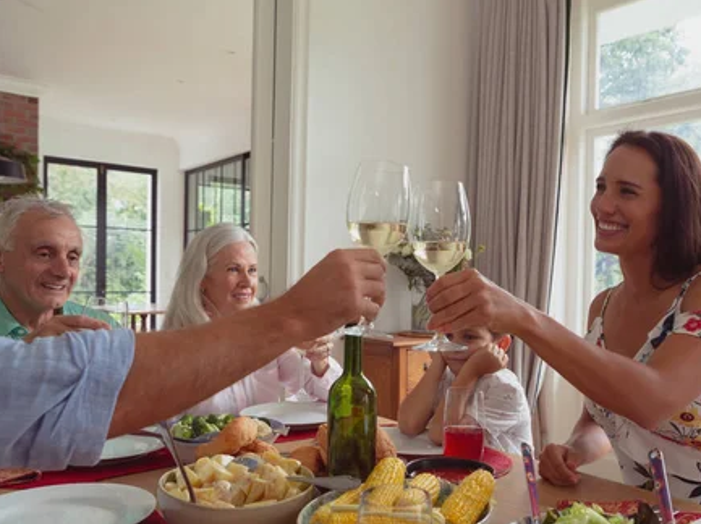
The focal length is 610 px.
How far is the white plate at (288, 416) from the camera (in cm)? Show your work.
Edges: (240, 413), (326, 411)
Real size ~ 23.6 cm
Size in the image = sqrt((326 - 240)**2 + (413 - 411)**2) = 86 px
Distance from the camera = focal length * real size / size in the image = 610 * 23.6 / 86 = 167.4 cm
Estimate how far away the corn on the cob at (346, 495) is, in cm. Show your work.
Edges: (329, 502), (362, 486)
Real size ~ 5.0 cm
Size in the image = sqrt((362 - 329)**2 + (502 - 486)**2) = 37 px
Distance from the camera = focal length * real size / size in the image = 610 * 5.0 / 37 = 82.4 cm
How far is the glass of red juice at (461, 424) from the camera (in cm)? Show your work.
Edges: (465, 389), (463, 458)
Real size ~ 14.5 cm
Size in the image = sqrt((465 - 463)**2 + (458 - 389)**2) = 69 px
Distance from the camera = focal length * real size / size in the image = 610 * 14.5 / 69 = 128.2 cm
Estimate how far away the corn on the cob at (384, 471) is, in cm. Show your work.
Edges: (363, 484), (405, 477)
Real size ~ 6.4 cm
Size in the image = sqrt((405 - 363)**2 + (484 - 477)**2) = 43 px
Distance from the camera = focal length * real size / size in the image = 610 * 6.4 / 43 = 90.8 cm
